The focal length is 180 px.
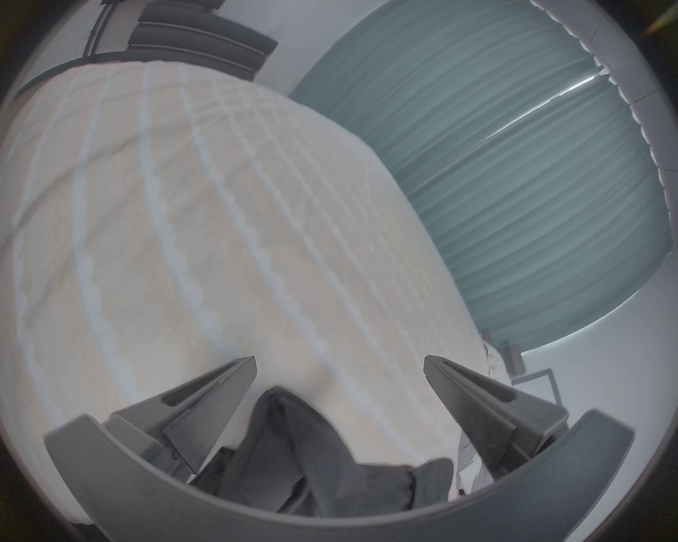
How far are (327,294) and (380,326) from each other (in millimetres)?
107

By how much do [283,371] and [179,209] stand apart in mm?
177

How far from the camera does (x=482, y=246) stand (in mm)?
1091

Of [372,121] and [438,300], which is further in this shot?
[372,121]

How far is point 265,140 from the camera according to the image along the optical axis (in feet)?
0.896

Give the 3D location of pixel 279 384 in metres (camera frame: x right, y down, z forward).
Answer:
(-0.050, 0.097, 0.136)

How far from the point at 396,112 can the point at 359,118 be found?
312 millimetres

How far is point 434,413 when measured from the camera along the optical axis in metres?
0.273

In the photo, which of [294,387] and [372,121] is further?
[372,121]

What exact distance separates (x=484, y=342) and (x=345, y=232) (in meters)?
1.370

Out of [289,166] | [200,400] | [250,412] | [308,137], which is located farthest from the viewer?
[308,137]

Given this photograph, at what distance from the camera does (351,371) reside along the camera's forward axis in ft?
0.638

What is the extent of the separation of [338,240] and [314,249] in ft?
0.210

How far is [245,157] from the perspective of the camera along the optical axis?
0.731ft

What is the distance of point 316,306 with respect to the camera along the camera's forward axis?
203mm

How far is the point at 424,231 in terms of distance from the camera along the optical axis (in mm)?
944

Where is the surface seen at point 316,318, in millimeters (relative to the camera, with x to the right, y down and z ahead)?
(-24, 52, 196)

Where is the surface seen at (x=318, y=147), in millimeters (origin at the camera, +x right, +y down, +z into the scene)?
(-52, -321, 421)

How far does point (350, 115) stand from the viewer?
125.8 centimetres

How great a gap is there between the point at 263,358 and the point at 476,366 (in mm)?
942

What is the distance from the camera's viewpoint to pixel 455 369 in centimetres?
6.7

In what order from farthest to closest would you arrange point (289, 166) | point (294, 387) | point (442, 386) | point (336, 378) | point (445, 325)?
point (445, 325)
point (289, 166)
point (336, 378)
point (294, 387)
point (442, 386)

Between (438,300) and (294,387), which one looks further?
(438,300)
